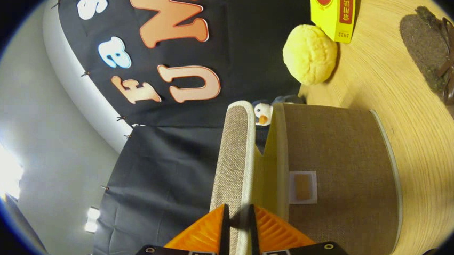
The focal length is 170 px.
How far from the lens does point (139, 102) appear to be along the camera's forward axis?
3.670 feet

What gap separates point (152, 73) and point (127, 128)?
1206 millimetres

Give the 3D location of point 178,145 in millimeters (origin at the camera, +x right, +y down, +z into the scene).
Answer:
(-352, 143, 1225)

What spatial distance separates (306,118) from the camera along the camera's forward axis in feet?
0.66

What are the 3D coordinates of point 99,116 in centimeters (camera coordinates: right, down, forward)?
(-158.0, -16.6, 174.1)

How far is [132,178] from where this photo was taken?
1090mm

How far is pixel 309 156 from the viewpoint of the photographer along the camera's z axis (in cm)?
16.7

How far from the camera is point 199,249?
0.241 feet

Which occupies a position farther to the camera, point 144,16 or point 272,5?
point 144,16

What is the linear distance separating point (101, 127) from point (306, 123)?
2604mm

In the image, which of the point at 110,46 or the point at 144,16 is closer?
the point at 144,16

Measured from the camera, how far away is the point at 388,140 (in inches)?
6.14

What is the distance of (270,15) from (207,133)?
3.034 ft

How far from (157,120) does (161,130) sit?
0.10 metres

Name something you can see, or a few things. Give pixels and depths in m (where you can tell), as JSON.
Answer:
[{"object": "pale wooden table", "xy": [421, 111]}, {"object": "brown fabric storage box", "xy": [341, 174], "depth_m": 0.147}]

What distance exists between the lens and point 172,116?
3.932ft

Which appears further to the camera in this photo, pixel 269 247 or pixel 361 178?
pixel 361 178

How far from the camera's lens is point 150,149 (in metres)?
1.24
